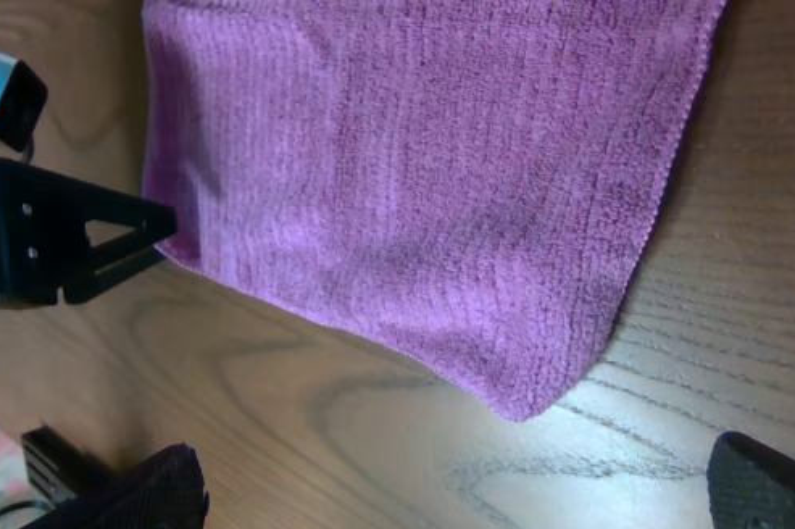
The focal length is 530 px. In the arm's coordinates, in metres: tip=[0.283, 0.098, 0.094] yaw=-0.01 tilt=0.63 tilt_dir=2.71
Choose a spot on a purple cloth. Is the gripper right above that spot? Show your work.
Purple cloth: at (410, 147)
Going straight down, the gripper lands at: (617, 340)
Offset right in the image ~ -0.088 m
Offset up in the image ~ 0.069 m
Image right, in the arm's axes = (cos(yaw), sin(yaw)) = (cos(-0.01), sin(-0.01)) = (1.000, -0.010)
Image up, in the arm's axes = (-sin(yaw), cos(yaw)) = (0.010, 1.000)
Move = offset right * image right + offset up * image up = -0.088 * (1.000, -0.010) + 0.069 * (0.010, 1.000) = (-0.087, 0.070) m
Goal = tip + move = (0.283, 0.098) + (-0.087, 0.070) = (0.196, 0.168) m
Distance to move = sqrt((-0.087)**2 + 0.070**2) = 0.112 m
Lined up (within 0.02 m)? 0.112 >= 0.02, so no
